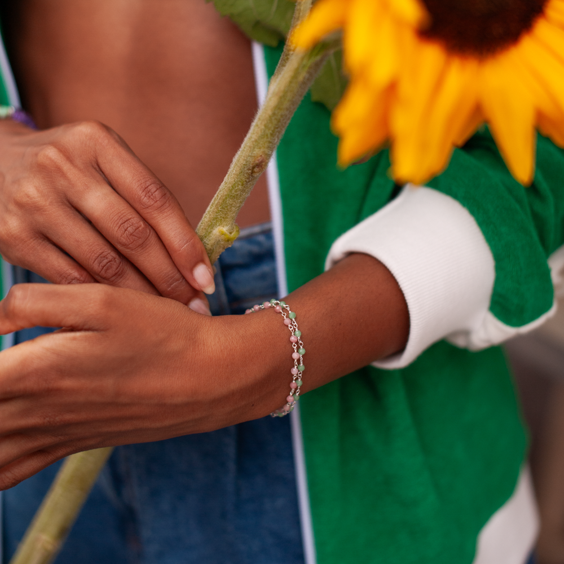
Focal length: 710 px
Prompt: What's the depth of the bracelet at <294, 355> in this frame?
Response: 0.377 m

